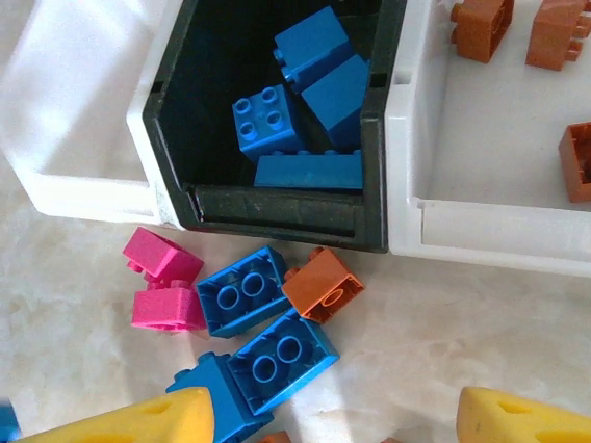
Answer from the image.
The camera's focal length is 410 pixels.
As viewed by the camera, the black container at <219, 61> sits, relative to the gripper fingers, on the left.
The vertical direction in the picture that takes the blue lego at <236, 423> to the pink lego at <153, 255> is up.
Increasing the gripper's distance from the blue lego at <236, 423> requires a lateral move to the right.
